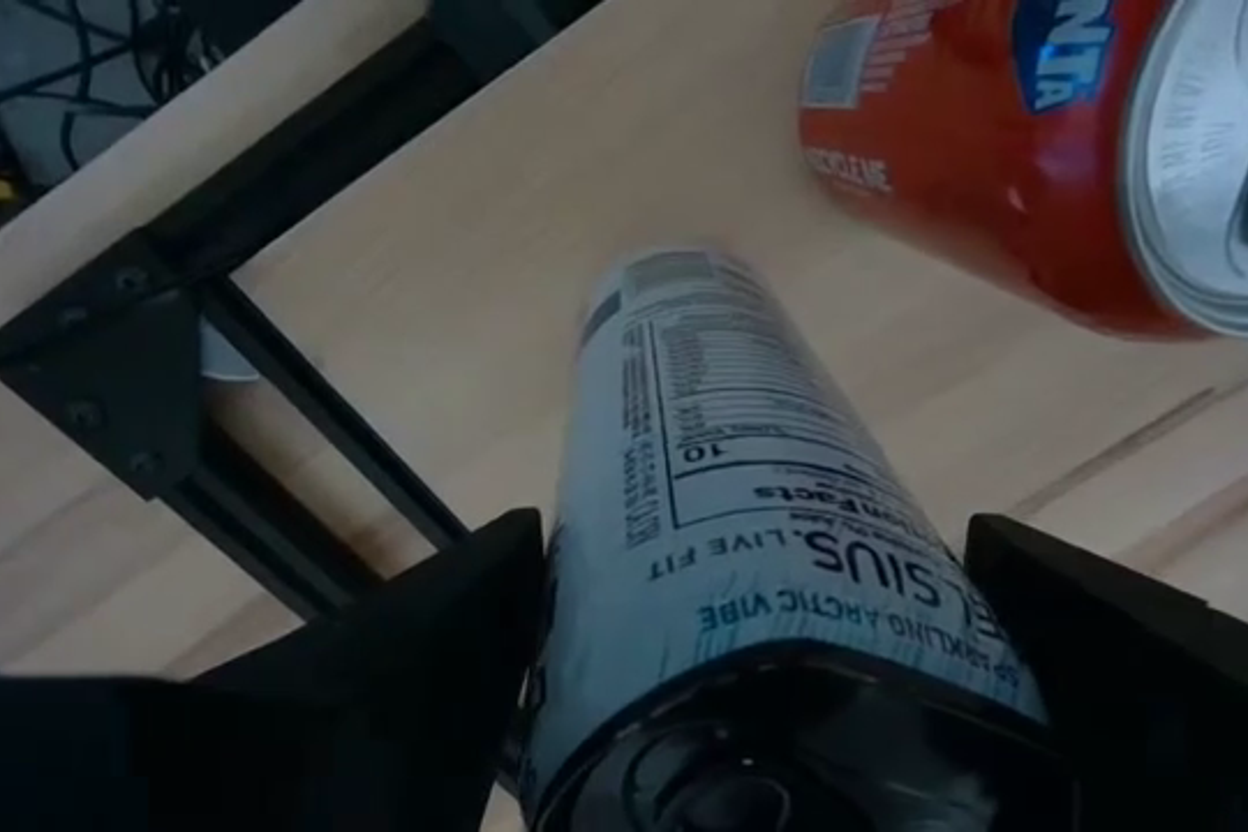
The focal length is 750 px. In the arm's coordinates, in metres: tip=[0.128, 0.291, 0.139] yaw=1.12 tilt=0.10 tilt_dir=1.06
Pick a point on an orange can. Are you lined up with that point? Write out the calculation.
Orange can: at (1161, 158)
Going straight down, the gripper lands at: (776, 553)
Gap right in the image ≈ 0.041 m
Gap up in the image ≈ 0.054 m
Image right, in the arm's axes = (cos(yaw), sin(yaw)) = (cos(1.12), sin(1.12)) = (0.436, 0.900)
Image up, in the arm's axes = (-sin(yaw), cos(yaw)) = (-0.900, 0.436)
Move = gap right × image right + gap up × image up = 0.041 × (0.436, 0.900) + 0.054 × (-0.900, 0.436) = (-0.031, 0.060) m
New position = tip + move = (0.128, 0.291) + (-0.031, 0.060) = (0.097, 0.351) m
Length of the move = √((-0.031)² + 0.060²) = 0.068 m
Lined up (within 0.02 m)? 0.068 ≥ 0.02, so no
